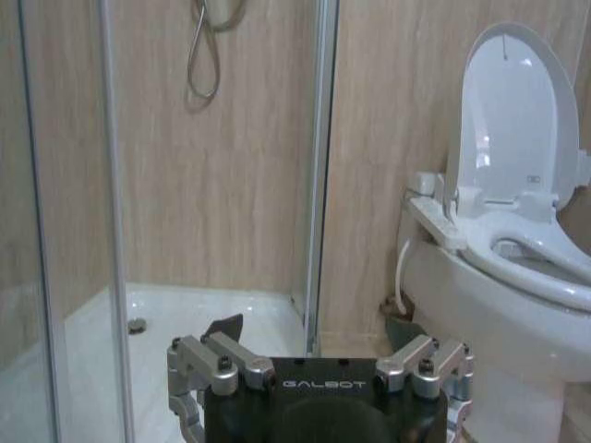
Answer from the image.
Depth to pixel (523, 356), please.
~74.9 cm.
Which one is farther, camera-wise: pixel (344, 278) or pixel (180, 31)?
Pixel (344, 278).
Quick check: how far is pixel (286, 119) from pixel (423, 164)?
~59.3 cm.
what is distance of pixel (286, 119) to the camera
~120.6 cm.
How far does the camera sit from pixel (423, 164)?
~127.9 cm.
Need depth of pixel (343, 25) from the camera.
~116.9 cm.
